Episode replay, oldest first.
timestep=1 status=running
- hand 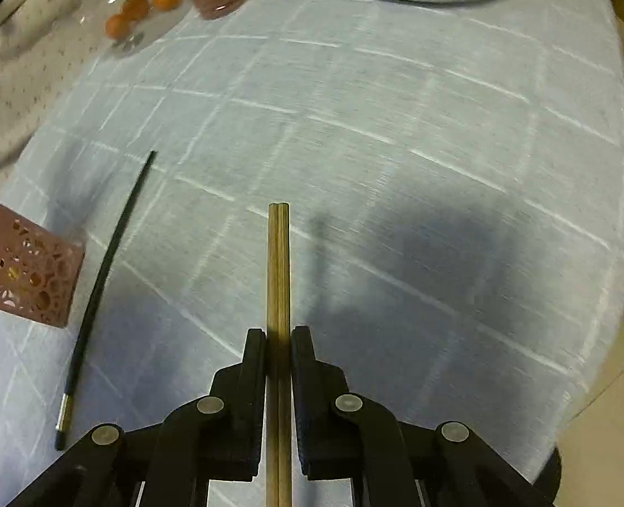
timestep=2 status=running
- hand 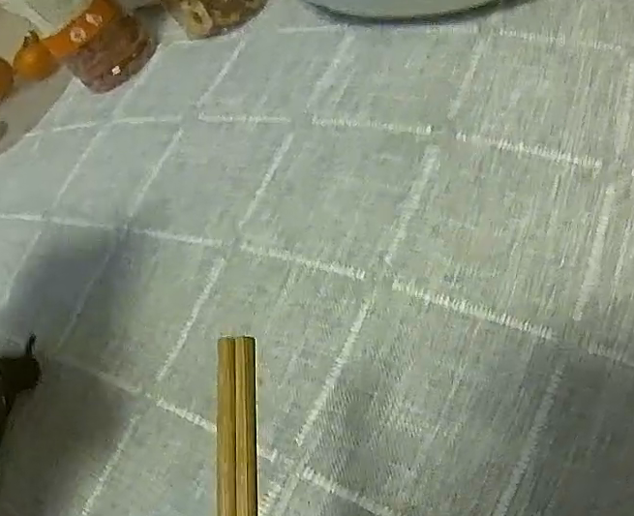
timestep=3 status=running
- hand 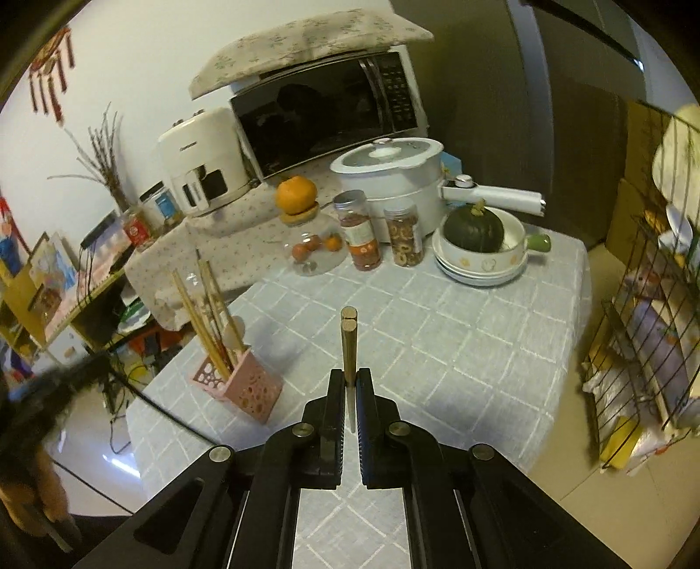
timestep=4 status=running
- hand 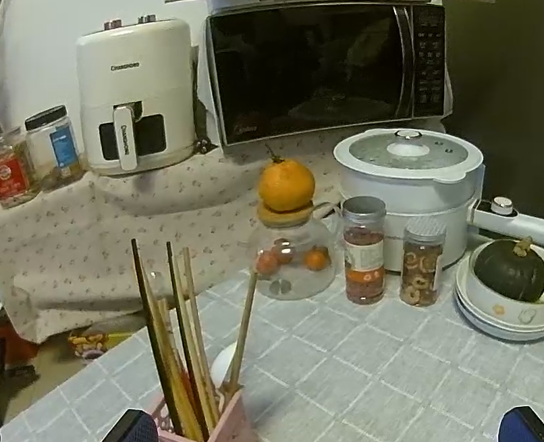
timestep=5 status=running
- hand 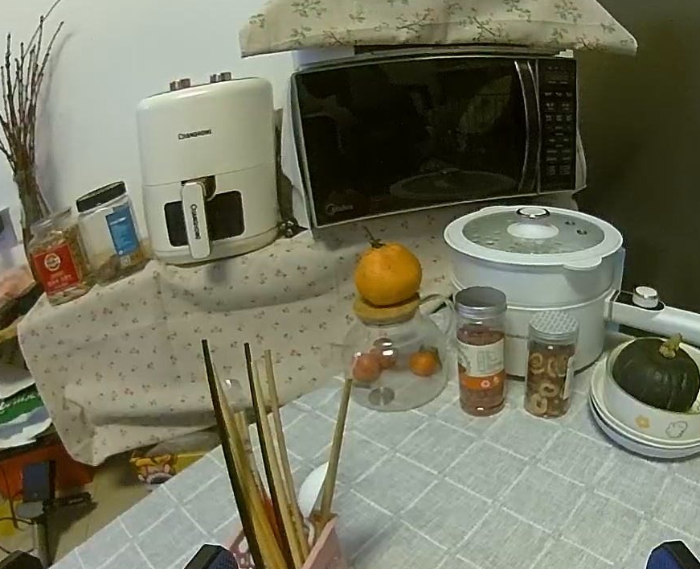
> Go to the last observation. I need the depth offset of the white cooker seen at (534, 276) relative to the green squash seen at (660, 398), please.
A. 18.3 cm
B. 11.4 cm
B
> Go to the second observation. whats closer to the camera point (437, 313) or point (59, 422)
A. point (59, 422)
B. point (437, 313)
B
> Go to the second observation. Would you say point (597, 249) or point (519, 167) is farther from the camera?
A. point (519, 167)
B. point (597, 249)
A
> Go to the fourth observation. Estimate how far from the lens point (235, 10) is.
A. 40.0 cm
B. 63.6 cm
B
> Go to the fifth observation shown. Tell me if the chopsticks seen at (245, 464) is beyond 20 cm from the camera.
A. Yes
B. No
A
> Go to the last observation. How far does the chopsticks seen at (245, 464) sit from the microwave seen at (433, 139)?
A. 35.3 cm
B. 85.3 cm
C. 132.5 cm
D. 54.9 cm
D
